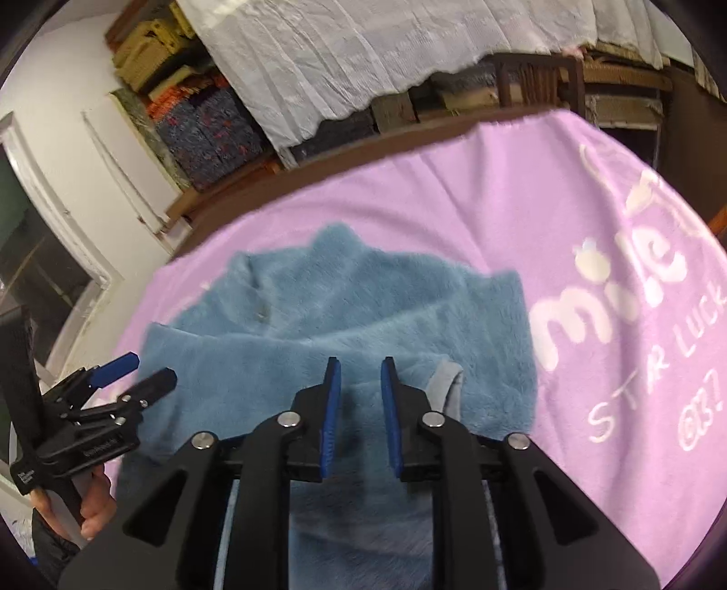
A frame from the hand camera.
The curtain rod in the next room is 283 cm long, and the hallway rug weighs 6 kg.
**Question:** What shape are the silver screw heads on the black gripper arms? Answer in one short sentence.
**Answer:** The screw heads are round.

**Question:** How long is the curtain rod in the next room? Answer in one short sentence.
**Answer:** The curtain rod is 283 cm long.

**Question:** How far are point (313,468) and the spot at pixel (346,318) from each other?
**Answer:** 13.2 cm

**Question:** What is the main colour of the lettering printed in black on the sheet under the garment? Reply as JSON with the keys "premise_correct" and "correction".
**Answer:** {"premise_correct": false, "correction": "The lettering on the sheet is white, not black."}

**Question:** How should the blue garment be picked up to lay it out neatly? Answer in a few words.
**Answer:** Pinch an edge, lift gently

